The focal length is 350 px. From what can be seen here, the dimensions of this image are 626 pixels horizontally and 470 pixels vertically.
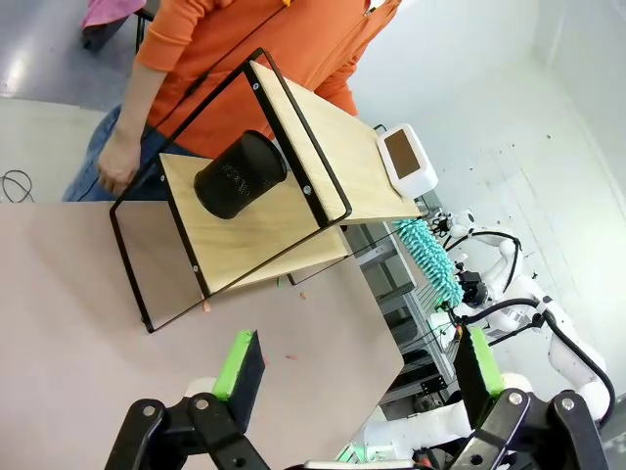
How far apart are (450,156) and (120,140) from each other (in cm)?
347.4

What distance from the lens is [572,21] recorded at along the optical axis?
1.748 meters

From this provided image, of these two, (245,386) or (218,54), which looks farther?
(218,54)

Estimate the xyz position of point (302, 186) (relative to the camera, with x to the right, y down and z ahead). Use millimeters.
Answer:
(-10, -51, 331)

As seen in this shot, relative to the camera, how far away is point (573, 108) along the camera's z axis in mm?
2681

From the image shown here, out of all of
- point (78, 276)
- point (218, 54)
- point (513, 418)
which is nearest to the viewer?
point (513, 418)

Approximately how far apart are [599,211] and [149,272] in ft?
12.311

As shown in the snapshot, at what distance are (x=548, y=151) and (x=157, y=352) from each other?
367.3 centimetres

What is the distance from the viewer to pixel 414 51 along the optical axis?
248.8cm

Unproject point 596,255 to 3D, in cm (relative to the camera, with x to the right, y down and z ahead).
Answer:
(279.5, 14.6, 272.2)

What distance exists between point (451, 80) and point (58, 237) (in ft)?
11.476

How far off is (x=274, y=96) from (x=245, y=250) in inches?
8.98

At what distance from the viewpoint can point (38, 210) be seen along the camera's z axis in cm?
39.9

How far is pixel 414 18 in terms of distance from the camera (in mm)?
2113

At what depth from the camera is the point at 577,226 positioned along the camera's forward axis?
2.814 metres

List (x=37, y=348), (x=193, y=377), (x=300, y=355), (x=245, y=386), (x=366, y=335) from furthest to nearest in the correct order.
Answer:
(x=366, y=335), (x=300, y=355), (x=193, y=377), (x=37, y=348), (x=245, y=386)

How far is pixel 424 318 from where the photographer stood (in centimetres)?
197.3

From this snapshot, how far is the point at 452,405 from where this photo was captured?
0.879 meters

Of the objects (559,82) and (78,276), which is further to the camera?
(559,82)

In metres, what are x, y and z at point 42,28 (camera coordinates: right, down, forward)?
(-1.602, -1.247, 1.364)

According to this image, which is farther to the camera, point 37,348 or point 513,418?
point 37,348

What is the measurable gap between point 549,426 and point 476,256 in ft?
11.975

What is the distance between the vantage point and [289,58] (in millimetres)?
612
